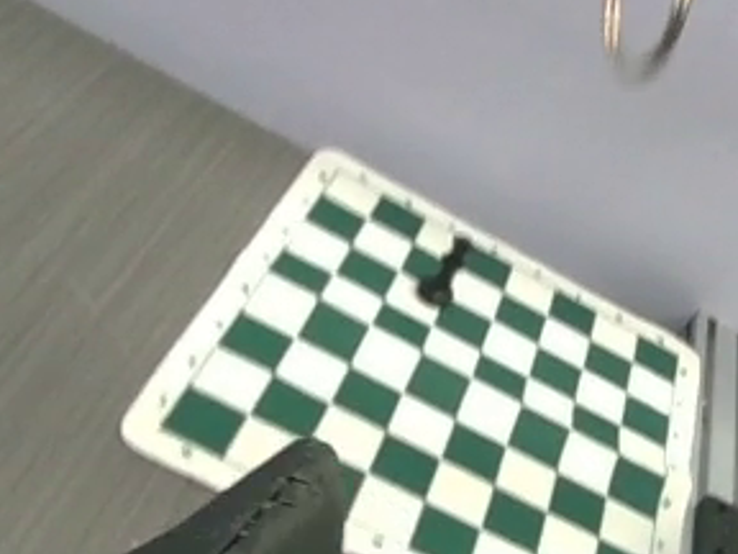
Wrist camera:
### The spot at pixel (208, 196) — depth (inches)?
30.7

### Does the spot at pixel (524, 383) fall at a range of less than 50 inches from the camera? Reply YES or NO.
YES

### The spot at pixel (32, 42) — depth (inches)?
32.6

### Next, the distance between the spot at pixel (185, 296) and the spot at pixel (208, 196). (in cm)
10.2

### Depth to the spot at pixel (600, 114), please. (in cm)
82.9

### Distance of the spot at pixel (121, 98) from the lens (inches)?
32.3

